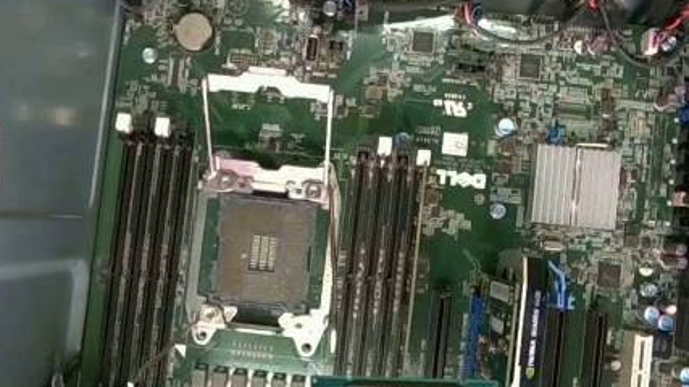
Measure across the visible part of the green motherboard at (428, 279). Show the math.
Physical span ≈ 30.4 cm
Edges: (98, 245), (675, 305)
Span in pixels = sqrt((675 - 98)^2 + (305 - 245)^2) = 580 px
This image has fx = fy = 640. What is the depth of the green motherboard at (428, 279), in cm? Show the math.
Depth = focal length * physical span / span in pixels = 640 * 30.4 / 580 = 33.5 cm
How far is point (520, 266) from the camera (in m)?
0.275
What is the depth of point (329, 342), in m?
0.337
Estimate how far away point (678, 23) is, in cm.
31.3
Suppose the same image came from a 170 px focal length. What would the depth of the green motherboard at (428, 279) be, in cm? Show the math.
Depth = focal length * physical span / span in pixels = 170 * 30.4 / 580 = 8.9 cm
